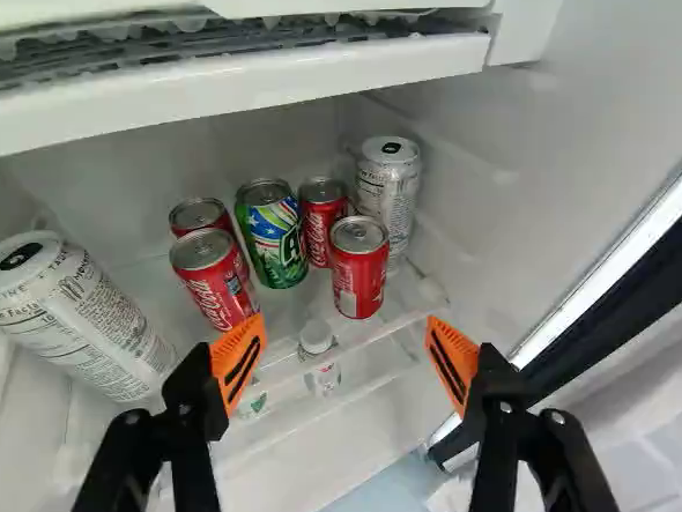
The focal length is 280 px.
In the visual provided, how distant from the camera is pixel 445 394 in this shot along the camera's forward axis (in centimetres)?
40.6

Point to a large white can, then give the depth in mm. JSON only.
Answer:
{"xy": [73, 320], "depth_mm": 173}

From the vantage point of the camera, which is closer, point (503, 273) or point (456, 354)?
point (456, 354)

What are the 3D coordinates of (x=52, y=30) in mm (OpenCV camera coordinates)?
(-82, -64, 79)

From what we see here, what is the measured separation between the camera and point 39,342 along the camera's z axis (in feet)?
0.550

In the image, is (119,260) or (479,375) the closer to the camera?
(479,375)

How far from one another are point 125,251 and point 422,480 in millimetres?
633

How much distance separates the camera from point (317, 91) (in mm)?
125

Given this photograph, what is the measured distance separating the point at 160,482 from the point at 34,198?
366mm

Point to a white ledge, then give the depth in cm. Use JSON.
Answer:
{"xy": [231, 90], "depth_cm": 11.1}

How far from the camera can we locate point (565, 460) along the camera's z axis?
88 mm

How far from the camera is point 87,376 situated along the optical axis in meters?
0.200

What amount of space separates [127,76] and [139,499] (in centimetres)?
14.8

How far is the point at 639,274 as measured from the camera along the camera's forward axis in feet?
0.521

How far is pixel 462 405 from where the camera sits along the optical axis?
12.9cm

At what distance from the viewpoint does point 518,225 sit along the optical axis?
21.2cm

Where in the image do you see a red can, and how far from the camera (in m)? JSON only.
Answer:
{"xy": [360, 273], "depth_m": 0.254}

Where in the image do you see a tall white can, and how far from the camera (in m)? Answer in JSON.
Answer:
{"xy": [388, 197], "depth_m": 0.265}

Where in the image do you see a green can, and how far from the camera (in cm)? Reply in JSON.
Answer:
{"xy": [271, 238], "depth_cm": 27.6}

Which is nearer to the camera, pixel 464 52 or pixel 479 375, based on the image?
pixel 479 375

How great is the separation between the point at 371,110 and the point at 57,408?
0.425m

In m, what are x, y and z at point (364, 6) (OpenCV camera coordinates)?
(0.009, -0.097, 0.111)

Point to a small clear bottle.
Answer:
[323, 360]
